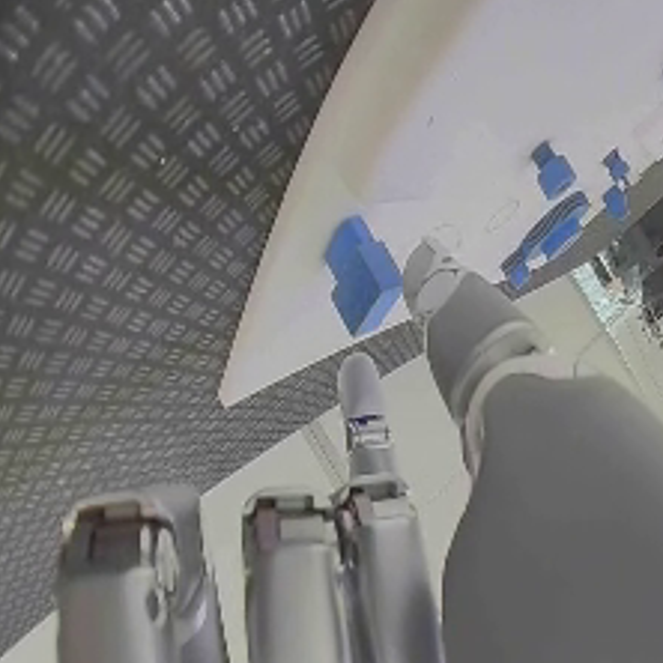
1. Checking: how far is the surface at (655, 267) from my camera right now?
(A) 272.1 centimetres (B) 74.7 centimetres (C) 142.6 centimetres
C
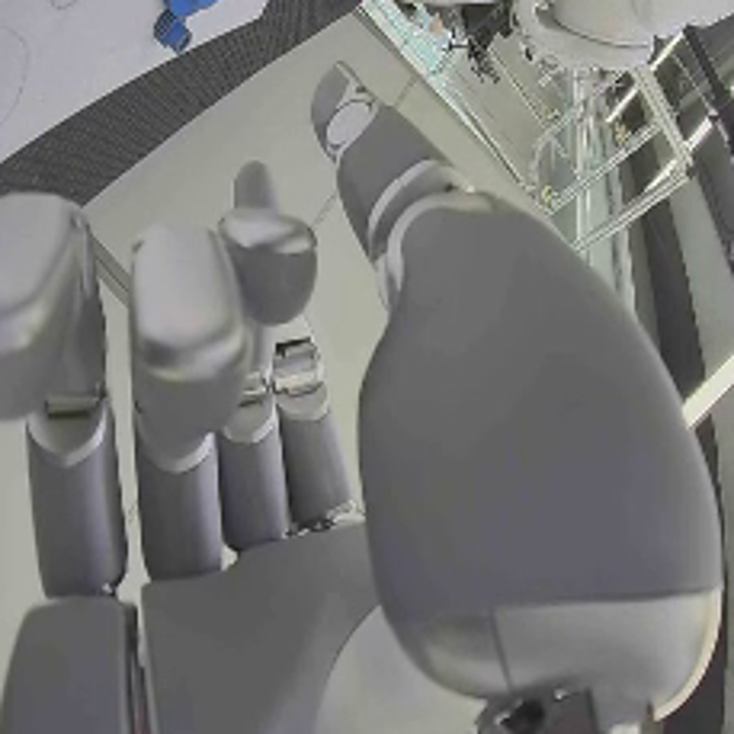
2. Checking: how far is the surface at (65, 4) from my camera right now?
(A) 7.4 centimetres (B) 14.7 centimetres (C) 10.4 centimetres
B
